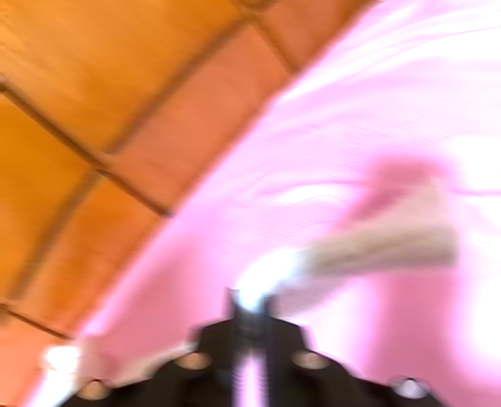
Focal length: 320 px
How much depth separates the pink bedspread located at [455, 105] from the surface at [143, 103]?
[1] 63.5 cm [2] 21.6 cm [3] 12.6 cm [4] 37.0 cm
2
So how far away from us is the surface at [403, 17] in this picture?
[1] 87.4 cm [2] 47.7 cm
2
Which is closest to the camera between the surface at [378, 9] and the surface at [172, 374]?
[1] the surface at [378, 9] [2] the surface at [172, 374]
2
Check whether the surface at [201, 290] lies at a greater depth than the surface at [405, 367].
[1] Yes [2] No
1
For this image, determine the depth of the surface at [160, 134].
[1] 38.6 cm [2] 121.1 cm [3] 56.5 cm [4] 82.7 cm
3
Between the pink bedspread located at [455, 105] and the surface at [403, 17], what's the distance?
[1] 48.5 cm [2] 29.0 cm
2
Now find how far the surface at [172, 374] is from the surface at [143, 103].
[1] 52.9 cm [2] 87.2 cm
1
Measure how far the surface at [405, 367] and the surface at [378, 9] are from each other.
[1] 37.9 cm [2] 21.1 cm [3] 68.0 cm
3
